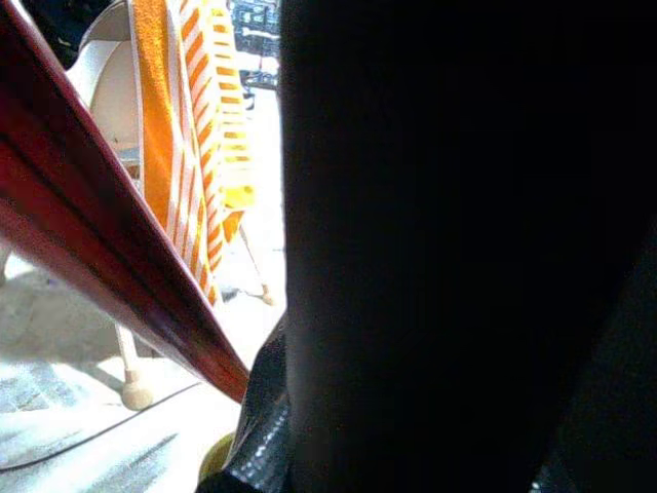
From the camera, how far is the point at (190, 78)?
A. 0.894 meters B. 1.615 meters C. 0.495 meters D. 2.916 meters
A
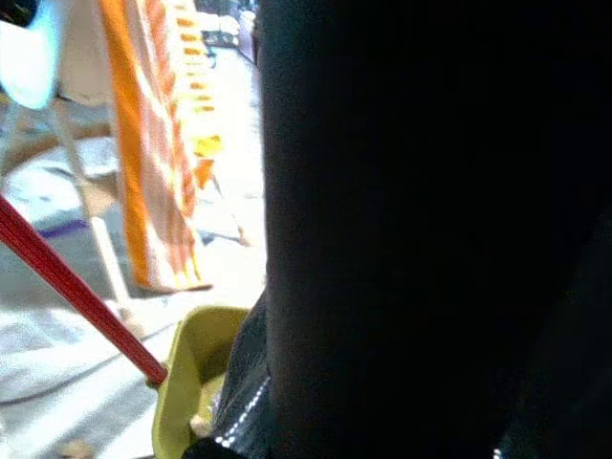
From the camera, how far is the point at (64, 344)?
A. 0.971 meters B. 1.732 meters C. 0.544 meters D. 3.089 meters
A
